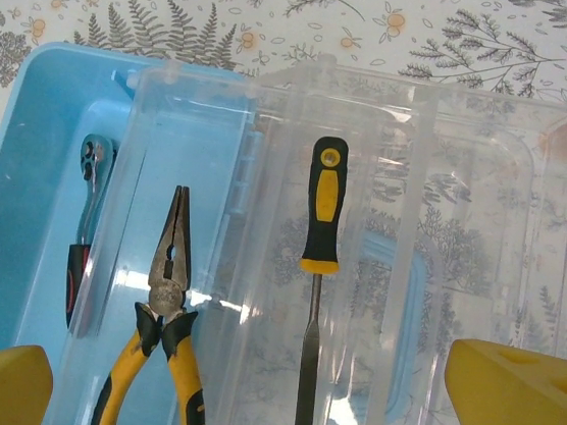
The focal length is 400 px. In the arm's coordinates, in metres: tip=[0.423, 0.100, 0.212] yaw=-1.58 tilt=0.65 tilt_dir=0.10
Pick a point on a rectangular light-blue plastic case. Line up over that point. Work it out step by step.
Rectangular light-blue plastic case: at (6, 191)
Where the gripper would land: (268, 315)
Offset right in the picture ~ -0.167 m
Offset up in the picture ~ 0.084 m
Picture right, in the arm's axes = (cos(yaw), sin(yaw)) = (cos(-1.58), sin(-1.58)) = (-0.009, -1.000)
Picture up, in the arm's axes = (-sin(yaw), cos(yaw)) = (1.000, -0.009)
Move = offset right * picture right + offset up * picture up = -0.167 * (-0.009, -1.000) + 0.084 * (1.000, -0.009) = (0.086, 0.166) m
Target = tip + move = (0.423, 0.100) + (0.086, 0.166) = (0.509, 0.266) m
Distance to move = sqrt(0.086**2 + 0.166**2) = 0.187 m
Lined up before the move (within 0.02 m)? 0.187 >= 0.02, so no
